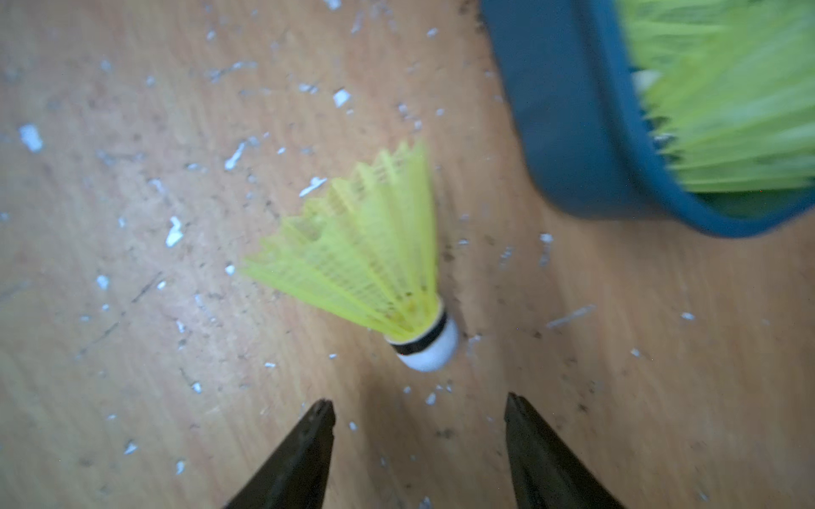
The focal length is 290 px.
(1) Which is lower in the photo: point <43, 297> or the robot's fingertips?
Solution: the robot's fingertips
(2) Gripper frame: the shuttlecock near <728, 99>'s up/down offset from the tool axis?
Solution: up: 3.5 in
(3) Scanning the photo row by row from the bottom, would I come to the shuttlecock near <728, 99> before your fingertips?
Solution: no
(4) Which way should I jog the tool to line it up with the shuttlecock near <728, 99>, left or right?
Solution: right
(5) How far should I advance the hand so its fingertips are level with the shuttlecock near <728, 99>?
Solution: 1.8 in
